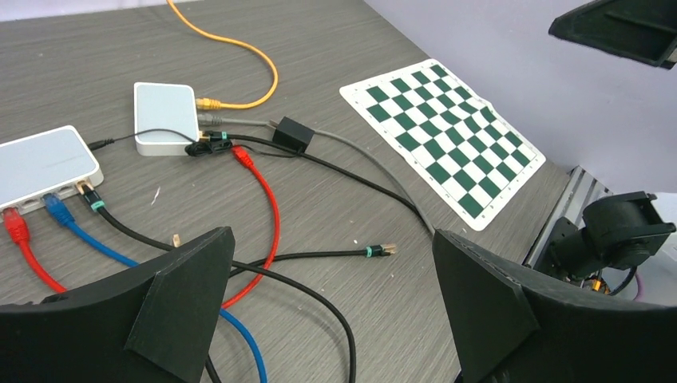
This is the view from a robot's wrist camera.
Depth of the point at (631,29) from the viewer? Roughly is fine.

26 cm

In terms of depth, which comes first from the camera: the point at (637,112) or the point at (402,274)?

the point at (402,274)

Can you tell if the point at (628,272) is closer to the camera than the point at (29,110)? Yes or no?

no

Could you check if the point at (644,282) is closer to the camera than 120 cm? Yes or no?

yes

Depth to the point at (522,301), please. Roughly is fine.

8 cm

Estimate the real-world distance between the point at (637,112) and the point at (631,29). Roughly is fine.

52 cm

